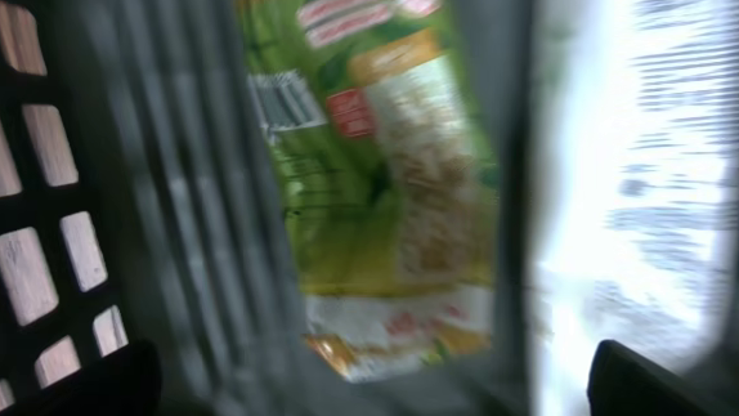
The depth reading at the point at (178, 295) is 170 mm.
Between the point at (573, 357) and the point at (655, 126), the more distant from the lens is the point at (573, 357).
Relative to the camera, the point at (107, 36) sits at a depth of 152 mm.
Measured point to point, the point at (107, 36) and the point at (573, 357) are 209 mm apart.
